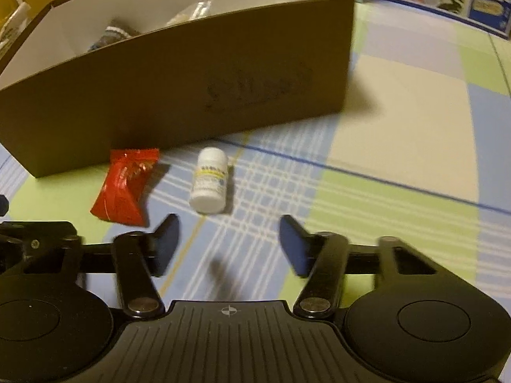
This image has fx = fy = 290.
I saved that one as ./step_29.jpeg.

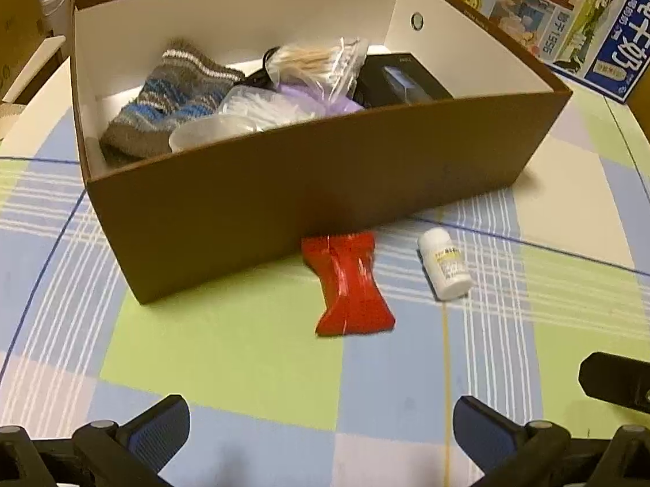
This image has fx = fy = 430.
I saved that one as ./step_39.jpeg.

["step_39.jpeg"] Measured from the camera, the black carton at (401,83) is 34.5 centimetres away.
